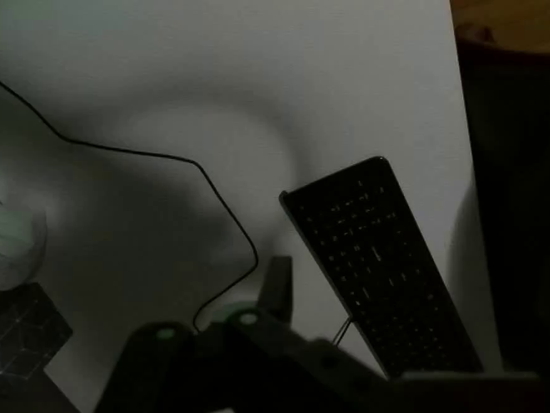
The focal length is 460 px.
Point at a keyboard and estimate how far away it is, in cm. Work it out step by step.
Pixel: (373, 250)
Opposite edges: (340, 300), (432, 258)
Size in pixels = √((432 - 340)² + (300 - 258)²) = 101 px
Actual size ≈ 14.1 cm
Depth = focal length · actual size / size in pixels = 460 · 14.1 / 101 = 64.2 cm
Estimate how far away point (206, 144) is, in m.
0.560
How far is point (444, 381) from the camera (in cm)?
9.7
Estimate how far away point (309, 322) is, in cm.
70.2
